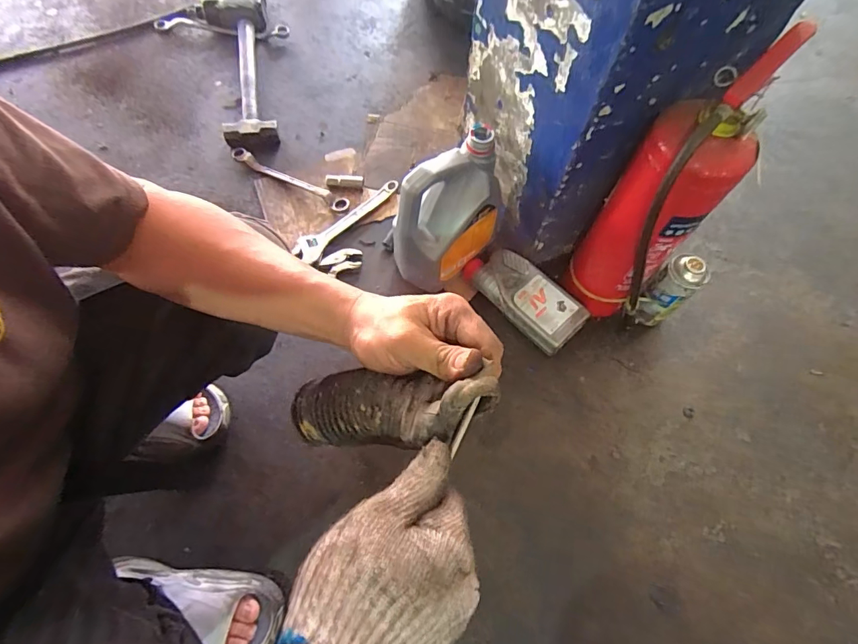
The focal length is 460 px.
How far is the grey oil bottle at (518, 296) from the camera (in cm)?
84.9
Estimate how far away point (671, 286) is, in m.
0.77
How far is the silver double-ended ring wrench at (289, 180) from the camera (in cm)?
97.0
